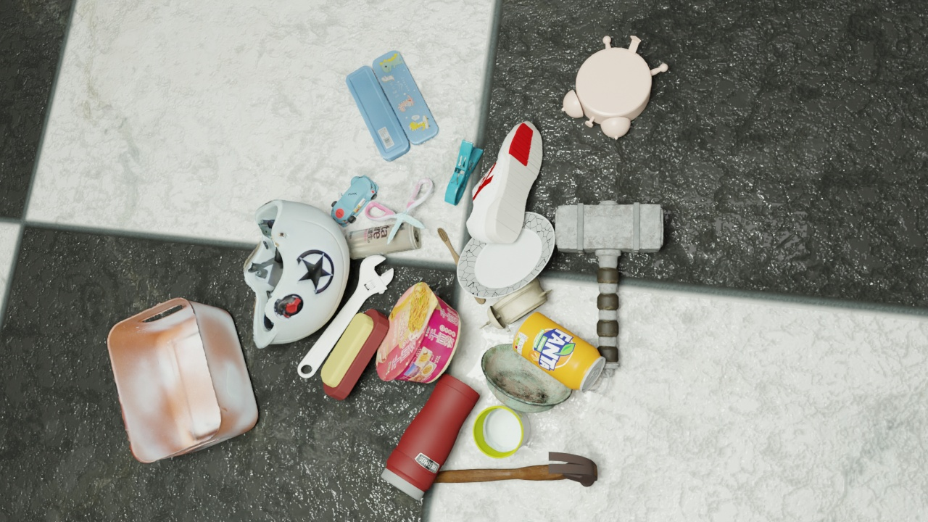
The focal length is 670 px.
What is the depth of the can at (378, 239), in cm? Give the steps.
Edges: (348, 246), (419, 233)
Real size ~ 13.5 cm
Apparent size = sqrt((419 - 348)**2 + (246 - 233)**2) = 72 px
Distance from the camera = focal length * real size / apparent size = 670 * 13.5 / 72 = 125.6 cm
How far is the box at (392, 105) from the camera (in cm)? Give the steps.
Edges: (363, 66), (407, 152)
Real size ~ 18.9 cm
Apparent size = sqrt((407 - 363)**2 + (152 - 66)**2) = 97 px
Distance from the camera = focal length * real size / apparent size = 670 * 18.9 / 97 = 130.5 cm
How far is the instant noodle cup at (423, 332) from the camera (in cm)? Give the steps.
Edges: (421, 281), (421, 383)
Real size ~ 17.4 cm
Apparent size = 383 - 281 = 102 px
Distance from the camera = focal length * real size / apparent size = 670 * 17.4 / 102 = 114.3 cm
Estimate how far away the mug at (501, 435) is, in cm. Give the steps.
Edges: (472, 431), (529, 431)
Real size ~ 9.4 cm
Apparent size = 529 - 472 = 57 px
Distance from the camera = focal length * real size / apparent size = 670 * 9.4 / 57 = 110.5 cm
